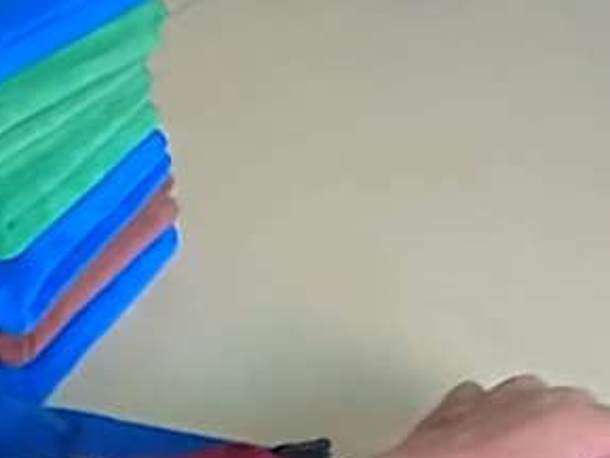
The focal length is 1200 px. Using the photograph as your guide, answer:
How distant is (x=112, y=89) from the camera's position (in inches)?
23.37

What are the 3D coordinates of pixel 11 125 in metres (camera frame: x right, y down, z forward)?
(-0.128, -0.045, 0.518)

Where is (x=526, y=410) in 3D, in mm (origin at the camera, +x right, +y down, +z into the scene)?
(83, 69, 463)

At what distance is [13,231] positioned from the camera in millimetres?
520

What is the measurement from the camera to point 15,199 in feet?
1.719

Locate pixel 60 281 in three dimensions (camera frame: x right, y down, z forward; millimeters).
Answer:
(-114, 24, 552)

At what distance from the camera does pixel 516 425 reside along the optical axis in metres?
0.452

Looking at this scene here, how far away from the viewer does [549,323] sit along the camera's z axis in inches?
26.69

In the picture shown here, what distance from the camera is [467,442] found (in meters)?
0.444

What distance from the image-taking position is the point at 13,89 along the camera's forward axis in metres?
0.519

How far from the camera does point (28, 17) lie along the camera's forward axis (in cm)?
51.0

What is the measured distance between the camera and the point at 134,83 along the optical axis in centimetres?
61.6
